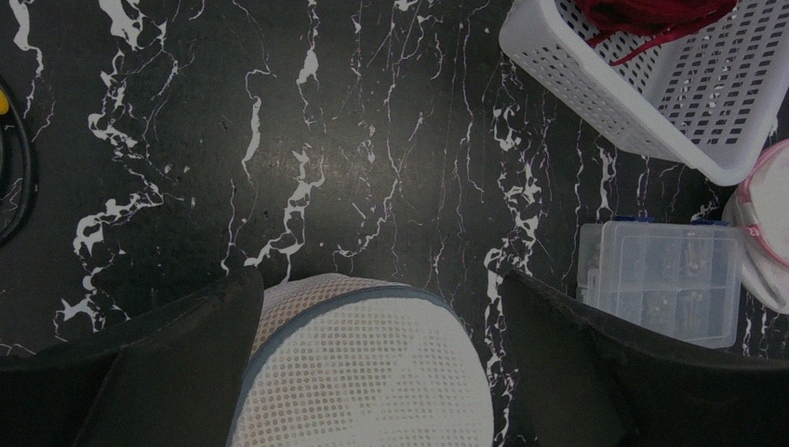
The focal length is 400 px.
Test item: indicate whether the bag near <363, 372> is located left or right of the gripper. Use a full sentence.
From the hand's current position, the bag near <363, 372> is to the left.
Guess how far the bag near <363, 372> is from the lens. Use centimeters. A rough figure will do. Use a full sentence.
The bag near <363, 372> lies at roughly 22 cm from the camera.
